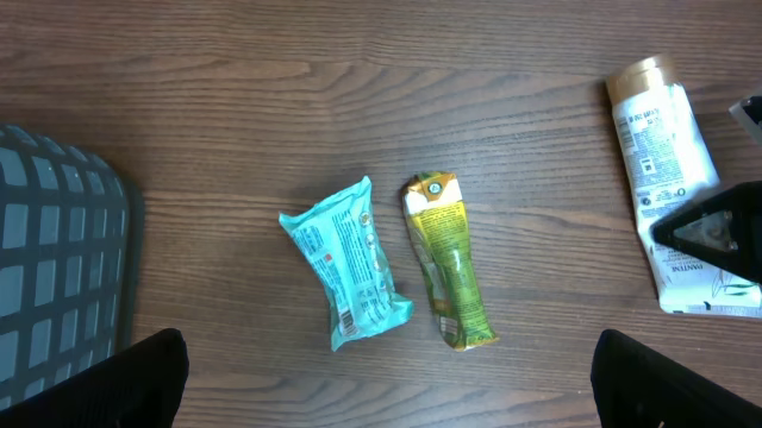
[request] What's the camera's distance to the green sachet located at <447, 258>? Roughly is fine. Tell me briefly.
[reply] Approximately 29 centimeters.
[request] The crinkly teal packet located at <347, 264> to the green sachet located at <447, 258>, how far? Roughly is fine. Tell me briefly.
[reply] Best guess: 8 centimeters.
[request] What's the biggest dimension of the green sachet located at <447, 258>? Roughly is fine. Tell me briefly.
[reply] Looks like 13 centimeters.
